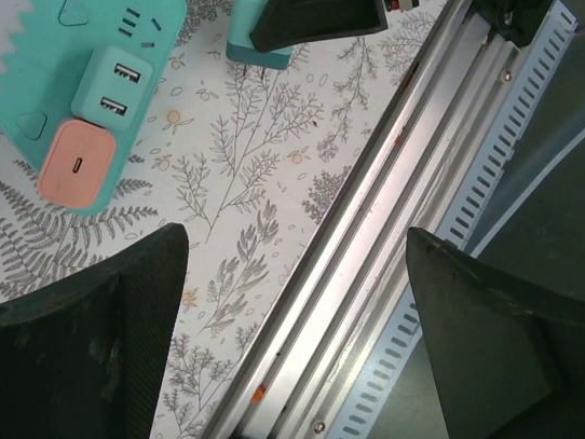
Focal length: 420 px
**Q: how far are the fingertips from the pink charger at <81, 153>?**
My estimate: 12.4 cm.

